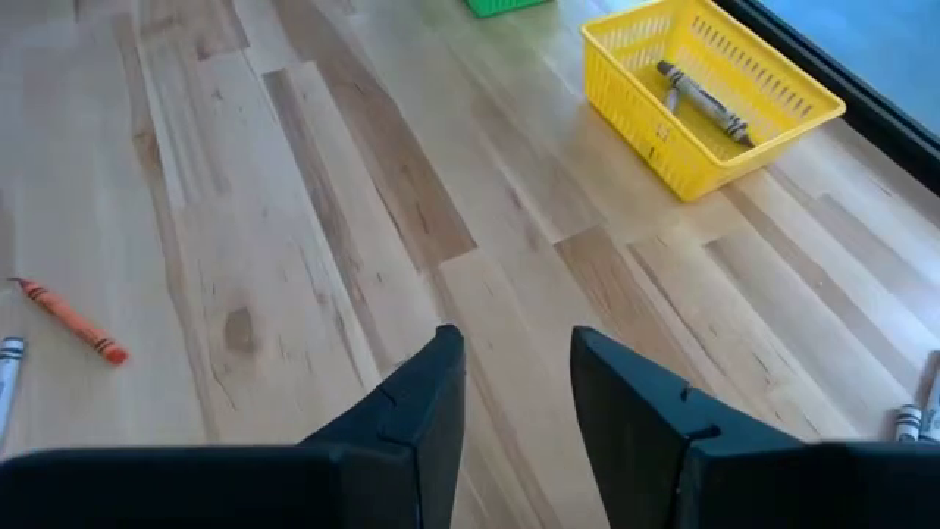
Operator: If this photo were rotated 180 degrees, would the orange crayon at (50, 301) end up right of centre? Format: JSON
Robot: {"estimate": "yes"}
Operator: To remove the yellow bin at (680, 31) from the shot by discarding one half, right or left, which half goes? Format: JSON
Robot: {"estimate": "right"}
